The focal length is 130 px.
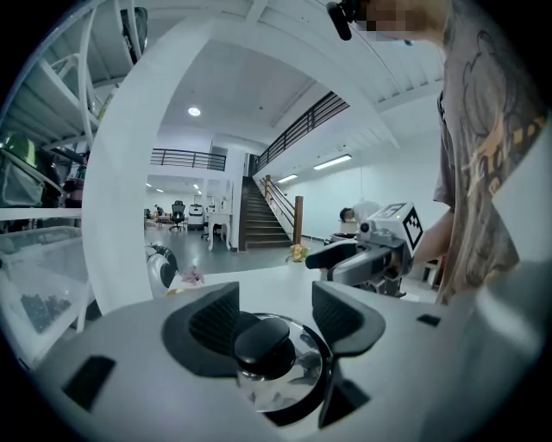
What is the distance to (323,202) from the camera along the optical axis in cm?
398.0

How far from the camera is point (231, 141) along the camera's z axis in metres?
6.492

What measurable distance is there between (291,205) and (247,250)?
1637mm

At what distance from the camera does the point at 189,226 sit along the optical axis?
15.518 feet

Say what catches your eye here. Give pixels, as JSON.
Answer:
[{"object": "lid", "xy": [280, 363]}]

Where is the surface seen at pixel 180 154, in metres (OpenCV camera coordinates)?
(-4.423, -3.014, 4.843)

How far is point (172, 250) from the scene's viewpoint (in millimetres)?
2090

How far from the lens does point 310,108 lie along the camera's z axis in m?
2.817

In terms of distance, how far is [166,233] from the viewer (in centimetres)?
353.7

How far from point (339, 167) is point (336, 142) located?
983 millimetres

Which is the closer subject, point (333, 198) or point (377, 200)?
point (377, 200)

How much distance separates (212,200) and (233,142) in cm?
357.5

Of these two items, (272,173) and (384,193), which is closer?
(384,193)

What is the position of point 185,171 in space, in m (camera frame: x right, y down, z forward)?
(-4.162, -2.221, 5.012)

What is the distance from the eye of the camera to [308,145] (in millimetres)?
3024

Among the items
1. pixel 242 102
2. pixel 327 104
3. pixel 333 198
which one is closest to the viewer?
pixel 327 104

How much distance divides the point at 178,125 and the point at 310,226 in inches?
304.58

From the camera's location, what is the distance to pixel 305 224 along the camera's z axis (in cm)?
469.1
